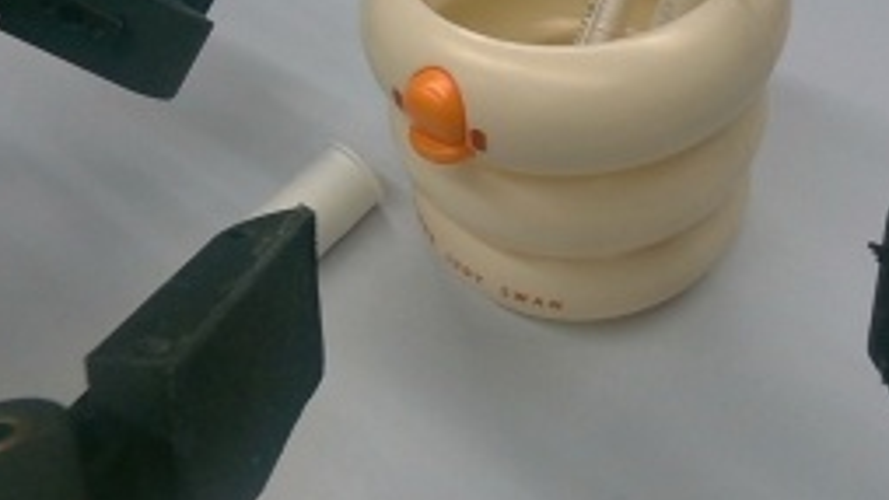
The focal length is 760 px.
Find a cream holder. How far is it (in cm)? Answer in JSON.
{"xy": [575, 145], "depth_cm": 15.6}
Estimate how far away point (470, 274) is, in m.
0.214
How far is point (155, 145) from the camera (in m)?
0.284
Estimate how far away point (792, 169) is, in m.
0.252
